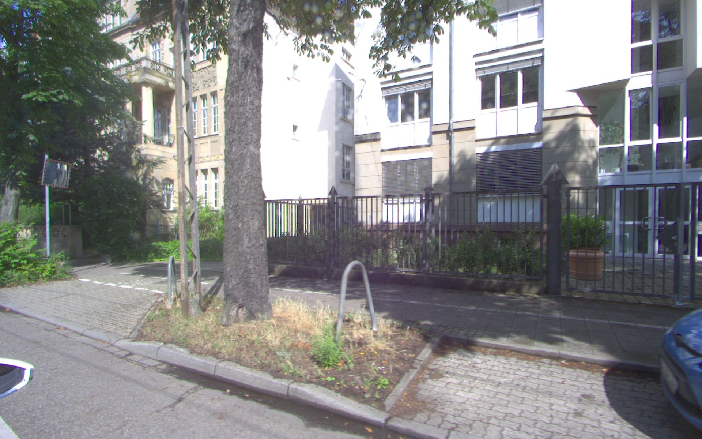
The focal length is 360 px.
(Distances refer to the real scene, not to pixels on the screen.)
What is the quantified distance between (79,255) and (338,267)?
13.0 m

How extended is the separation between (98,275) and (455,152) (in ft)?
40.5

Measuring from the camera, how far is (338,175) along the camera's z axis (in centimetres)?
2322

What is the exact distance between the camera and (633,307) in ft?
19.3

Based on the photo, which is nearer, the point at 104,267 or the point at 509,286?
the point at 509,286

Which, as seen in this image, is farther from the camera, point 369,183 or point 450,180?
point 369,183

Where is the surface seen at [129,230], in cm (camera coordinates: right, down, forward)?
(-853, 15, 1380)

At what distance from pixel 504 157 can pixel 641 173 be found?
490 cm

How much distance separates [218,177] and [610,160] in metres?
18.0

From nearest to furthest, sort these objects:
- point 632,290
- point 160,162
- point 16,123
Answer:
point 632,290 → point 16,123 → point 160,162

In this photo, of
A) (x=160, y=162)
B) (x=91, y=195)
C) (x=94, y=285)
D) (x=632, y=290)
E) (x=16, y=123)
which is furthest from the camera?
(x=160, y=162)

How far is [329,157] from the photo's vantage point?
2309cm

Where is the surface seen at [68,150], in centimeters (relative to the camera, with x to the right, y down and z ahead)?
(-1095, -281, 1388)

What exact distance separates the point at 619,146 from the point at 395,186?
7.52 metres

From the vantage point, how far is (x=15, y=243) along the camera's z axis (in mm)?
9860

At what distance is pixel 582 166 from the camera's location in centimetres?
1162

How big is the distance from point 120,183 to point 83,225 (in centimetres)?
369

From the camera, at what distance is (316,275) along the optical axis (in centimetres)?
925

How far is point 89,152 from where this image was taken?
16.1m

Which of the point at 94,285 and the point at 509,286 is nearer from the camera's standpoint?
the point at 509,286

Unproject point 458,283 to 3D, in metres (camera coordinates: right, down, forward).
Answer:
(2.25, 1.16, 7.52)

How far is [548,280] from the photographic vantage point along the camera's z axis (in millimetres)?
6813

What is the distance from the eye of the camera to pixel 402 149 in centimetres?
1442
